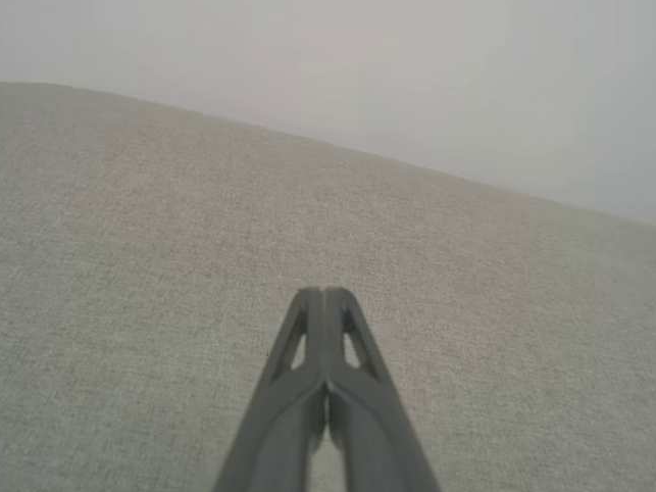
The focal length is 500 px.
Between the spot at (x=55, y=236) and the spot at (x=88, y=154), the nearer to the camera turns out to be the spot at (x=55, y=236).
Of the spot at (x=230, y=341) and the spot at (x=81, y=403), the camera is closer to the spot at (x=81, y=403).
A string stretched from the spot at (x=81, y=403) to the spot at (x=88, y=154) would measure 18.4 centimeters.
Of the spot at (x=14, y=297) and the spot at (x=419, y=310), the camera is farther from the spot at (x=419, y=310).
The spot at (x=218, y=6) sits 54.3 centimeters from the camera.
